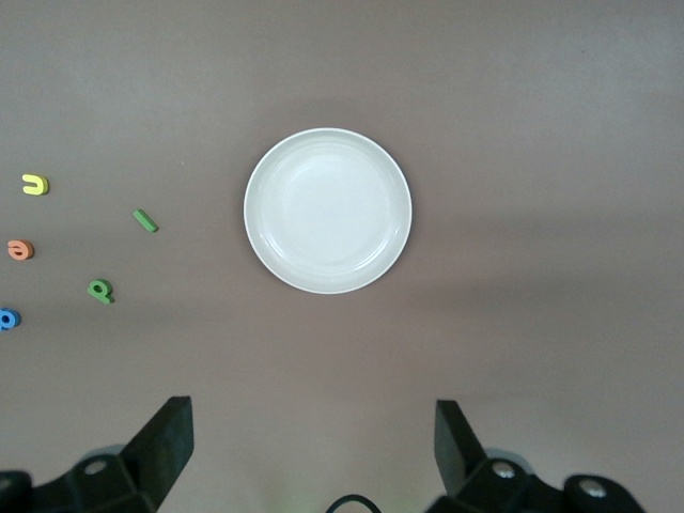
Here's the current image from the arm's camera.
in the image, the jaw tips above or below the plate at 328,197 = below
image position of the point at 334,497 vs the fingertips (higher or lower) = lower
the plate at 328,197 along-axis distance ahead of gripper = 355 millimetres
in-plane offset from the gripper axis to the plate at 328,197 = left 5 millimetres, up 94 millimetres
